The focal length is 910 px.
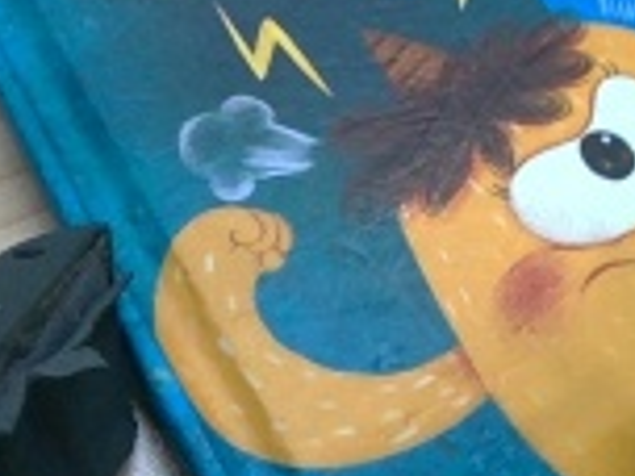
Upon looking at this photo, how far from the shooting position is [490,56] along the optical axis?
5.37 inches

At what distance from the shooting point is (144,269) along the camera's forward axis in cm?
10.9

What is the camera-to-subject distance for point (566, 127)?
13.1cm

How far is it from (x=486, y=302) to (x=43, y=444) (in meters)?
0.06

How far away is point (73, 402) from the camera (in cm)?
7.9

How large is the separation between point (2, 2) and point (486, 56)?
0.224ft

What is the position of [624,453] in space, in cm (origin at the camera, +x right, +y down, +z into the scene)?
(3.7, 2.6, 10.6)

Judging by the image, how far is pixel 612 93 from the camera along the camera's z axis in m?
0.14

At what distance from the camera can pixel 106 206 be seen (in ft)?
0.37

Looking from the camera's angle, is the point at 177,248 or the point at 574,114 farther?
the point at 574,114

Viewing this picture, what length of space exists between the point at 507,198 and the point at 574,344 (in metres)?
0.02

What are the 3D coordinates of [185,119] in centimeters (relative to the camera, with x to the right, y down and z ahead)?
(-1.7, -1.5, 12.0)

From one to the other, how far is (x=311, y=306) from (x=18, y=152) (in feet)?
0.15

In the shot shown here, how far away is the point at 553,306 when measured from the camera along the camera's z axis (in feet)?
0.38

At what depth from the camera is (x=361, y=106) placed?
12.7cm

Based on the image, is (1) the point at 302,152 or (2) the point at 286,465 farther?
(1) the point at 302,152

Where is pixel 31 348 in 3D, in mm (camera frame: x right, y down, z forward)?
(-23, 9, 75)

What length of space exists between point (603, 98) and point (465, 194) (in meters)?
0.03

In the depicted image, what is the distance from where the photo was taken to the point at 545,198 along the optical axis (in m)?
0.12
